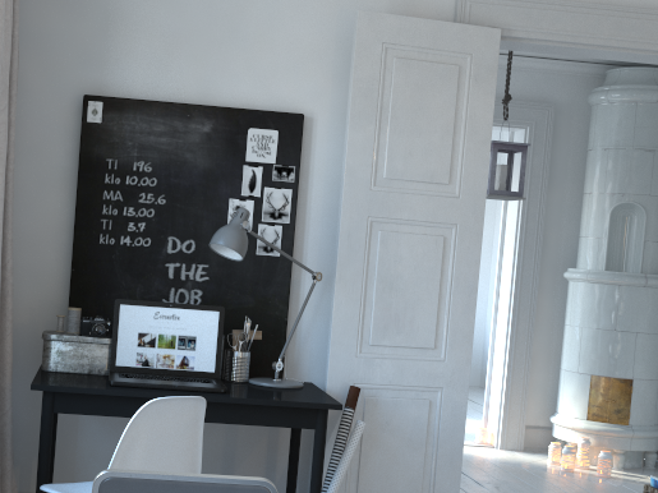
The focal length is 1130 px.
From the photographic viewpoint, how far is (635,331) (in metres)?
7.88

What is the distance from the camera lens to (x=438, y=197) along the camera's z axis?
5.00 metres

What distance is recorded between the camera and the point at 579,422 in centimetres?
796

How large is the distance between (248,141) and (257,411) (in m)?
1.26

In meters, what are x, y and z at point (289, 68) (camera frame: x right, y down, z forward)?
(-0.18, -0.77, 4.98)

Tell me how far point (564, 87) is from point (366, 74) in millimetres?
3892

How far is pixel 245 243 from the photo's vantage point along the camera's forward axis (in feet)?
14.5

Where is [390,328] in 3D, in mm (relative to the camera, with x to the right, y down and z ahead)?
(262, 357, 4941)

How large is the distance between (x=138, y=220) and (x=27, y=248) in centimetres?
49

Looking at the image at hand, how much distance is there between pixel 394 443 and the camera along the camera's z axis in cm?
496

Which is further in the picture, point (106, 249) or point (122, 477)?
point (106, 249)

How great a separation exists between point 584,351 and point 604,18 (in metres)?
3.31

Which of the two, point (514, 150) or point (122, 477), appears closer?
point (122, 477)

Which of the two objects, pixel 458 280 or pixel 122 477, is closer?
pixel 122 477

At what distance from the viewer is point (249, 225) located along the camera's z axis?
14.8ft

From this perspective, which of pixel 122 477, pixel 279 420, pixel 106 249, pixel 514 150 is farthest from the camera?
pixel 514 150

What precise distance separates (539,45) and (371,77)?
85 centimetres

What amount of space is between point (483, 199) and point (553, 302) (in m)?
3.55

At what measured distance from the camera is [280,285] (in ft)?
16.2

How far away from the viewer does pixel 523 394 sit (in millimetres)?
8348

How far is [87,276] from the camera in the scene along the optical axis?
4760 millimetres

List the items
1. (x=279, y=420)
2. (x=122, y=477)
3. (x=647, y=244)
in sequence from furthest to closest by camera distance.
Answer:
(x=647, y=244)
(x=279, y=420)
(x=122, y=477)

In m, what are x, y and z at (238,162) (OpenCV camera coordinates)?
(-0.39, -0.36, 4.89)
